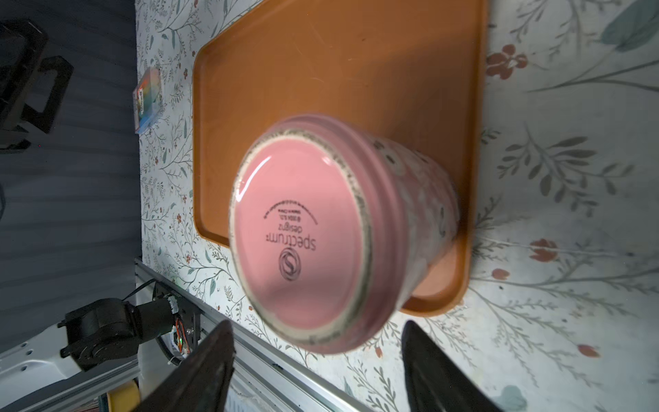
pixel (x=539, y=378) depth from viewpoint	13 cm
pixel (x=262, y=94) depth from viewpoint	27 cm
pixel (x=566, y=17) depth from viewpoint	12 cm
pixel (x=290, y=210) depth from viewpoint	8 cm
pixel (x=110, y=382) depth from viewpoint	62 cm
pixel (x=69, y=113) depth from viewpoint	55 cm
